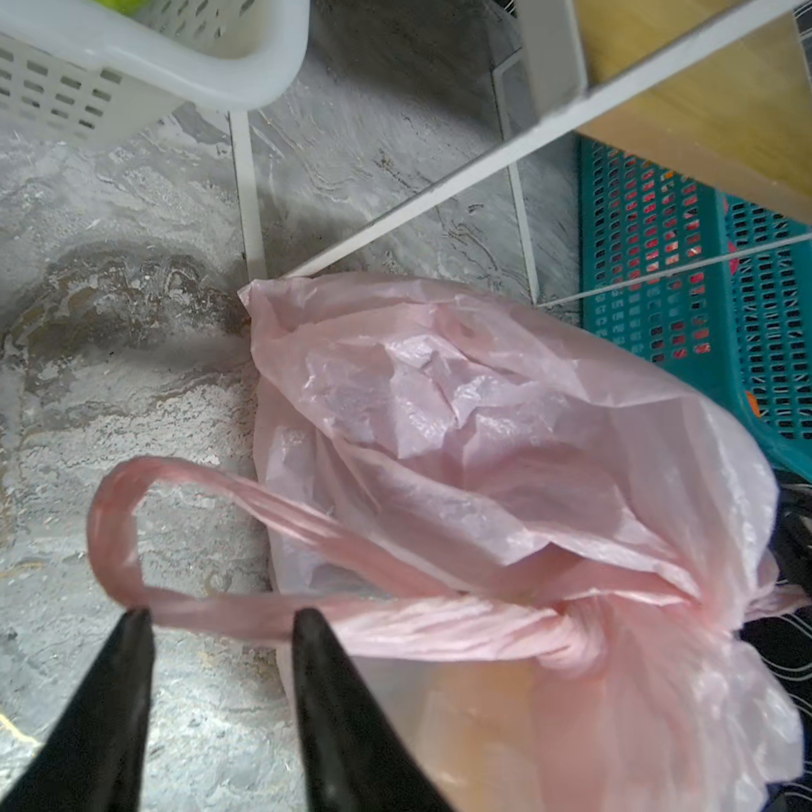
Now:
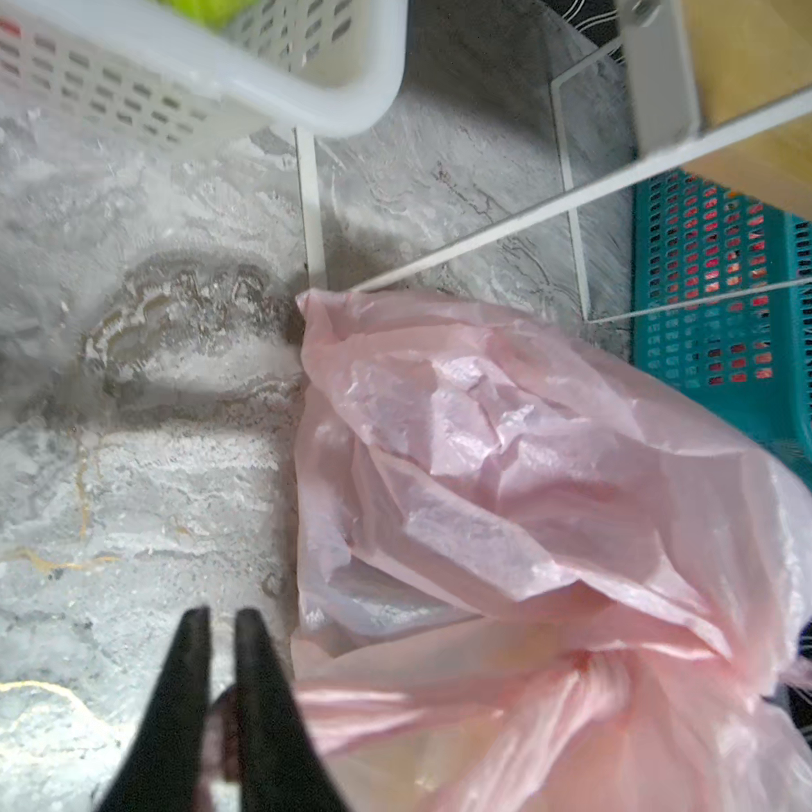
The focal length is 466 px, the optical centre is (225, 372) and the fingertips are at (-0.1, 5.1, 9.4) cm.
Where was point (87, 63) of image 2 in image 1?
out of view
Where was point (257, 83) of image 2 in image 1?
[147, 55]
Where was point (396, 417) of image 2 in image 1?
[357, 407]
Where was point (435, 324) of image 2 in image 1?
[380, 306]
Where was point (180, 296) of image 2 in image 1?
[108, 288]
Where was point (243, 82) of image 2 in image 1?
[125, 49]
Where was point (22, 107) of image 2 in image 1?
out of view
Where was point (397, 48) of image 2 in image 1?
[300, 17]
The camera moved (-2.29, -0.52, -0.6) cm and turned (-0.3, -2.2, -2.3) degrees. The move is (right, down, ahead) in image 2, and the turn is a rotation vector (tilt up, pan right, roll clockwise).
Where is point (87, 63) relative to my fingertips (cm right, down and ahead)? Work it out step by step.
Same point in image 1: out of view, so can't triangulate
Depth by eye ~ 15.0 cm
Right of the camera ~ -4.5 cm
Down from the camera ~ -9.3 cm
Offset = (right, down, depth) - fingertips = (-4.5, -9.3, 15.0) - (-0.1, 5.1, 9.4) = (-4.4, -14.4, 5.6) cm
Is that point where the fingertips would close? no
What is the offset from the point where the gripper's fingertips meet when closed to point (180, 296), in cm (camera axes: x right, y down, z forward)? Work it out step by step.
Same point in image 1: (108, 288)
Lens distortion: small
With the camera's turn undone = (108, 288) rotated by (0.3, 2.2, 2.3) degrees = (130, 282)
Disparity in x = 130 - 180 = -50 px
Pixels from centre = 130 - 225 = -95 px
Depth = (focal length * move right - pixels from centre * move ahead) / disparity = (466 * (-2.29) - (-95) * (-0.6)) / (-50) = (-1067.14 - 57) / (-50) = -1124.14 / (-50) = 22.5 cm
Right of the camera ~ -2.2 cm
Down from the camera ~ -3.4 cm
Offset = (right, down, depth) - fingertips = (-2.2, -3.4, 22.5) - (-0.1, 5.1, 9.4) = (-2.1, -8.5, 13.1) cm
Is that point where the fingertips would close? no
